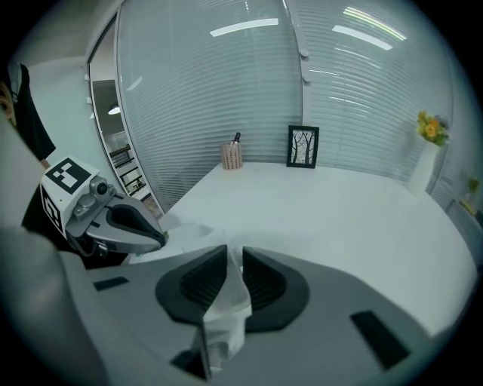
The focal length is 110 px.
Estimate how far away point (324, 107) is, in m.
0.28
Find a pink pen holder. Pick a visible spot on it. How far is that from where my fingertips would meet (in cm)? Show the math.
Where the fingertips would meet: pixel (231, 245), depth ≈ 10.7 cm
Pink pen holder: pixel (231, 156), depth ≈ 40.4 cm
Forward = object depth - fingertip depth = 40.4 - 10.7 = 29.7 cm
Right of the fingertips ≈ -2.0 cm
Down from the fingertips ≈ -18.2 cm
Total distance = √(forward² + right² + down²) = √(29.7² + (-2.0)² + (-18.2)²) = 34.9 cm
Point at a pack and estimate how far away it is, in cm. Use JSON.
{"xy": [186, 229], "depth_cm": 15.4}
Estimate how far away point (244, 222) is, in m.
0.21
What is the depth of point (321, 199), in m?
0.24
